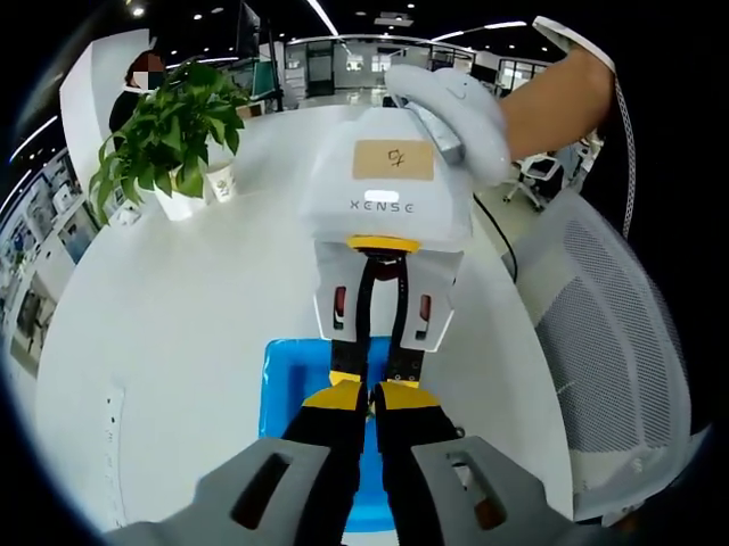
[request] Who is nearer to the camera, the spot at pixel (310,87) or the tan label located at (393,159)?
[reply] tan label located at (393,159)
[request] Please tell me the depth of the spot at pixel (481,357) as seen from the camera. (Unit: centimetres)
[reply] 24.0
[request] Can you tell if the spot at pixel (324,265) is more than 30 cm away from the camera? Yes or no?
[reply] no
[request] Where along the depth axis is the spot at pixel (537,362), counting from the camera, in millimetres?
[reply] 229
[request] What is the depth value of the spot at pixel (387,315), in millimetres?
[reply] 278
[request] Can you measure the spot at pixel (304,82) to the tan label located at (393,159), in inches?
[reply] 231.8
